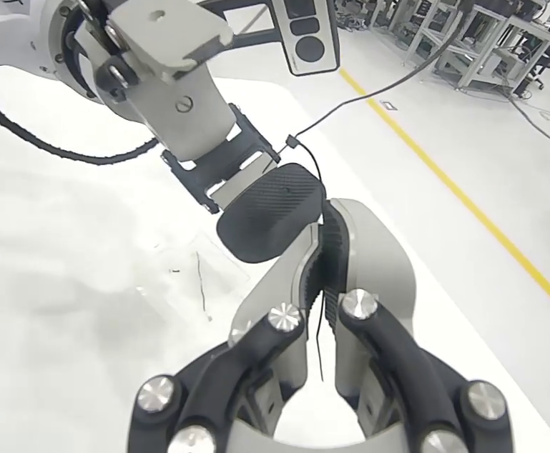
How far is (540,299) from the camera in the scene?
168.4cm

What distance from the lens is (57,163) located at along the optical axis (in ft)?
1.588

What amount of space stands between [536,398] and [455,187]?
134.8cm

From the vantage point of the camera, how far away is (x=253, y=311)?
90 mm

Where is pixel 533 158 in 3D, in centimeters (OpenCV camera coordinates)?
(235.6, -63.0, 286.2)

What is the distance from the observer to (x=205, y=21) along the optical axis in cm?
13.5

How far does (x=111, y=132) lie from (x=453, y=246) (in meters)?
1.760

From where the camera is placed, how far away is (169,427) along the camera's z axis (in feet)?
0.223

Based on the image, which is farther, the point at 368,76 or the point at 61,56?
the point at 368,76

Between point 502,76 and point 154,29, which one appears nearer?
point 154,29

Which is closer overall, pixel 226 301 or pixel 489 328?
pixel 226 301

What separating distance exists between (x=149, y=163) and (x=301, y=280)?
489mm

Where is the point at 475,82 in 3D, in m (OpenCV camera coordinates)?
(2.442, -1.762, 3.862)

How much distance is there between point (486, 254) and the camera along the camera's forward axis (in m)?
1.813

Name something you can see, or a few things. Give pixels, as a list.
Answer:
- short black strand [200, 286]
- tie [292, 142]

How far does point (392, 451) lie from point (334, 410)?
0.355m

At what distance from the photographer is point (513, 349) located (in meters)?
1.426

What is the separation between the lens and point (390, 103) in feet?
9.194
